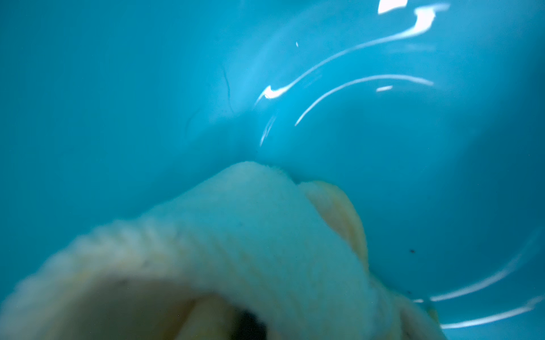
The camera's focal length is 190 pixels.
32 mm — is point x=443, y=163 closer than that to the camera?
no
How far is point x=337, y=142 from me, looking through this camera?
88 mm
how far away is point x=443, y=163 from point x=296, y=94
66 mm
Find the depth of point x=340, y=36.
73 mm
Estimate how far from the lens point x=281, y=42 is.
75 mm
